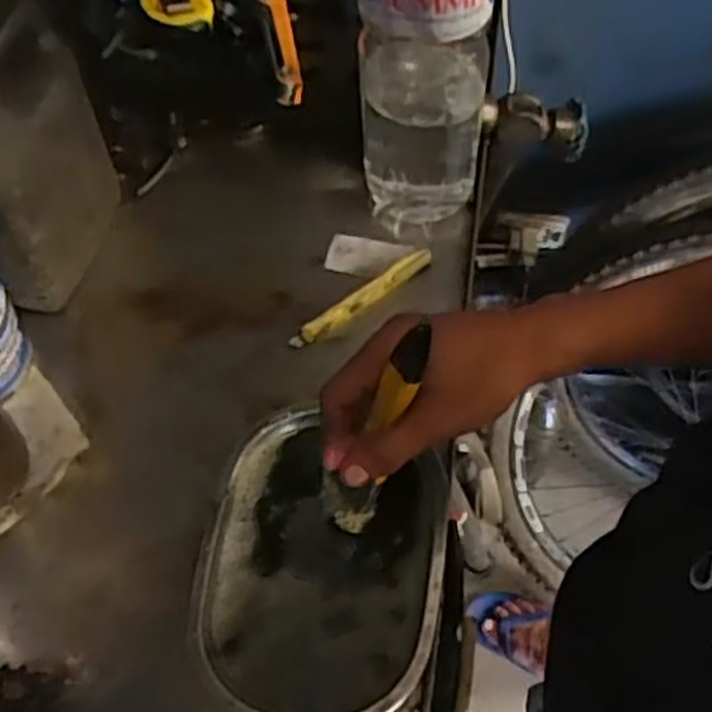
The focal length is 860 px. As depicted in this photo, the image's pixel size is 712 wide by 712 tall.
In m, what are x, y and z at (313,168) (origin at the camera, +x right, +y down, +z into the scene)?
(-0.033, -0.155, 0.744)

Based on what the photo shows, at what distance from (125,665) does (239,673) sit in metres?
0.082

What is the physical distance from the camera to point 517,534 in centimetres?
129.2

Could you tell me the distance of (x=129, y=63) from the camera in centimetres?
75.0

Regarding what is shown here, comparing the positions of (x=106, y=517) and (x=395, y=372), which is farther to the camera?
(x=106, y=517)

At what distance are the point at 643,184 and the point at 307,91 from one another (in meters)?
0.713

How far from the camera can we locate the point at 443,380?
469 mm

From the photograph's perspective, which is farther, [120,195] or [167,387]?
[120,195]

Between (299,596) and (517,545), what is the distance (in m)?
0.814

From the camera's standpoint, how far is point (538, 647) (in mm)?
1301

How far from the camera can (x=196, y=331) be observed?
681 millimetres

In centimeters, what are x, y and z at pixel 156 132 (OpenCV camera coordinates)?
(-16.6, -18.6, 76.5)

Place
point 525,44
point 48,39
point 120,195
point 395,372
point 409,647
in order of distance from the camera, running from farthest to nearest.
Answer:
point 525,44 > point 120,195 > point 48,39 > point 409,647 > point 395,372

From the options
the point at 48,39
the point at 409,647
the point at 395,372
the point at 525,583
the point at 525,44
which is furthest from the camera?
the point at 525,583

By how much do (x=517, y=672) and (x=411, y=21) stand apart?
3.449 feet

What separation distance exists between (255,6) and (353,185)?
167 mm

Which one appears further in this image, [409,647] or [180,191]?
[180,191]

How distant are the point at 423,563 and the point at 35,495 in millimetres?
273

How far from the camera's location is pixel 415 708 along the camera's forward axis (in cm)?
51.8

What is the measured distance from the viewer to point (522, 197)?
132.4 cm

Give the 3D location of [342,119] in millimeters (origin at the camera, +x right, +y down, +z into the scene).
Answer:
(-8, -193, 734)

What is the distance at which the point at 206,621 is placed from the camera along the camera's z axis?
0.534 metres

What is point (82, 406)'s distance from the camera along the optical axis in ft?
2.069
